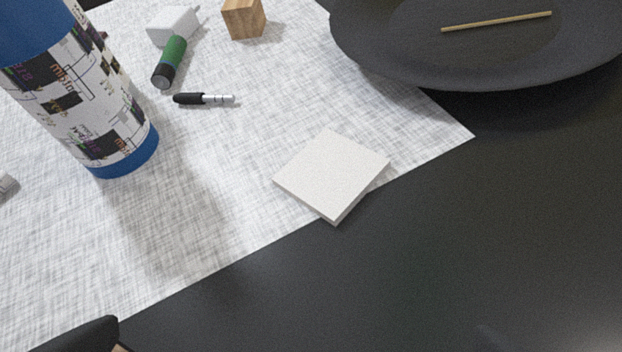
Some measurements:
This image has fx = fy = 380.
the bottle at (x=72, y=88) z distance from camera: 24 cm.
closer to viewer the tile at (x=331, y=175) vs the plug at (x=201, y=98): The tile.
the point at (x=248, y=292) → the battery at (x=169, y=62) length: 24 cm.
